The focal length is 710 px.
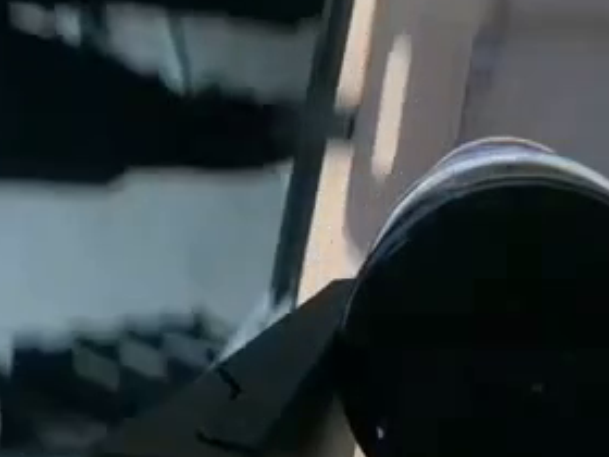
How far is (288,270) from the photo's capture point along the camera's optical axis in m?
0.42

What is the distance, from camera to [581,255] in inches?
3.01

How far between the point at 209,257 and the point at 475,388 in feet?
4.82

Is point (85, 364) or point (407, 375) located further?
point (85, 364)

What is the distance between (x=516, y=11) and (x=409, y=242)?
0.29 meters

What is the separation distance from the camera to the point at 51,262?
184.7 cm

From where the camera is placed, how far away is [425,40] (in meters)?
0.32

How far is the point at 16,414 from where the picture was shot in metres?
0.52

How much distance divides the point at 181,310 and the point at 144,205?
0.25m

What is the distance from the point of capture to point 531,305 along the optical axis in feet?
0.26

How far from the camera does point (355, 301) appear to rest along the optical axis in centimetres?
8.3

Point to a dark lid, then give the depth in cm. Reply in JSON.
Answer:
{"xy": [527, 362], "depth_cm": 8.0}

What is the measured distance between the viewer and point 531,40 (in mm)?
326

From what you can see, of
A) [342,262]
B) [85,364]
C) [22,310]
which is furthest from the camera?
[22,310]

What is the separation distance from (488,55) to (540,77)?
3.0cm

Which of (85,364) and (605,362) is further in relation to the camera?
(85,364)

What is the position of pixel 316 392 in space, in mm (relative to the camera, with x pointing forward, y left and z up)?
(78, -2, -18)

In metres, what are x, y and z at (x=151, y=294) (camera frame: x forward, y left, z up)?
(1.646, 0.325, -0.143)
